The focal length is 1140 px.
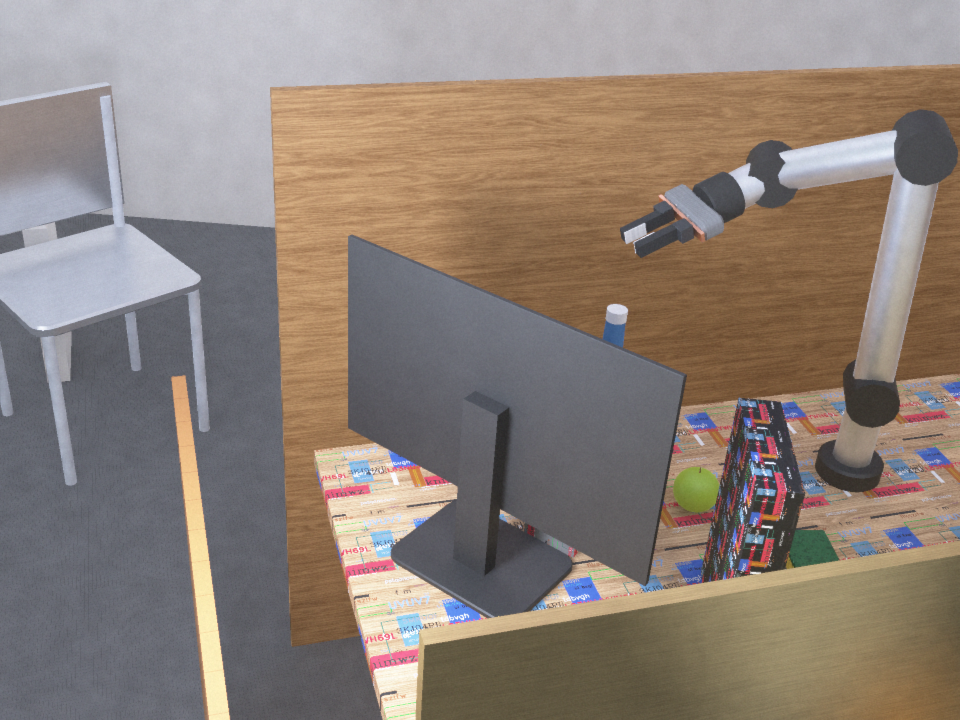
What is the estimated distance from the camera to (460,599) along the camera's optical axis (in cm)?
153.8

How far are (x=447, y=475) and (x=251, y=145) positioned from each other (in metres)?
2.707

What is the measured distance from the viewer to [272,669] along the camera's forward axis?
2.395 m

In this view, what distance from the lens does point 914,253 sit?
5.270 ft

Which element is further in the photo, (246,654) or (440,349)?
(246,654)

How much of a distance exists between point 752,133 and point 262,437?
5.239 ft

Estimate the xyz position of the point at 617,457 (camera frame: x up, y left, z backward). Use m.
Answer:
(-0.117, -0.165, -1.372)

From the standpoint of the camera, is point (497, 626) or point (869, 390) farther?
point (869, 390)

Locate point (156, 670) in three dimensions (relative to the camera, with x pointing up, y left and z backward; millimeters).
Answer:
(-645, 672, -2374)

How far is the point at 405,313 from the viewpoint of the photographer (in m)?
1.502

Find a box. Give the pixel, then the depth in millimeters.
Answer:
(755,496), 1312 millimeters

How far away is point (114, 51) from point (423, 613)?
9.685ft

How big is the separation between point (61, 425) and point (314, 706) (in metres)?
0.978

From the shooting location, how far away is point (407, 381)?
1.553 meters

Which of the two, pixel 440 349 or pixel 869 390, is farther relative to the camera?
pixel 869 390

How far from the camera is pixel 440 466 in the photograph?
5.188ft

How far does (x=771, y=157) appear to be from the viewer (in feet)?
5.599

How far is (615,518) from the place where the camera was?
4.638ft
